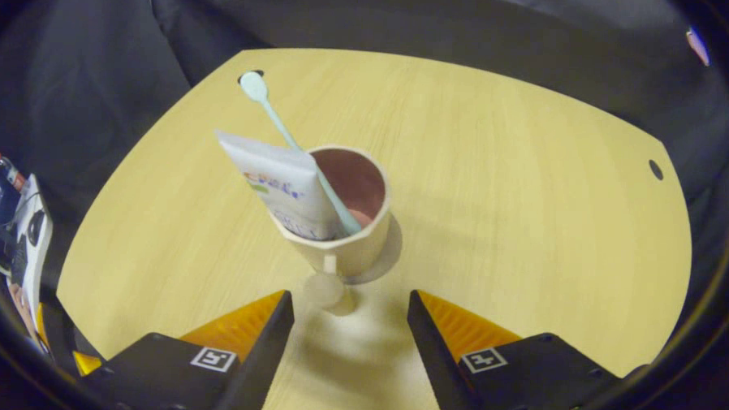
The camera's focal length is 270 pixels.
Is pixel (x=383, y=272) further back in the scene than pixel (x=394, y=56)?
no
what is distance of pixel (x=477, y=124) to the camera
Roughly 32.3 cm.
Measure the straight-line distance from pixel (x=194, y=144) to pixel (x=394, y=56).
Around 40.2 cm, point to point.
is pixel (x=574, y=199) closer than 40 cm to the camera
yes
